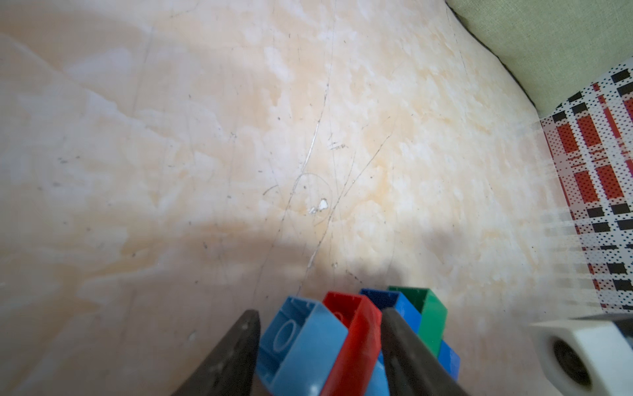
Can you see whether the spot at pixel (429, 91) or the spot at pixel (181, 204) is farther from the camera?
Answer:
The spot at pixel (429, 91).
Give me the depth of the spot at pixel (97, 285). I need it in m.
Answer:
0.080 metres.
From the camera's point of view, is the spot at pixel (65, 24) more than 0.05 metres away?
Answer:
Yes.
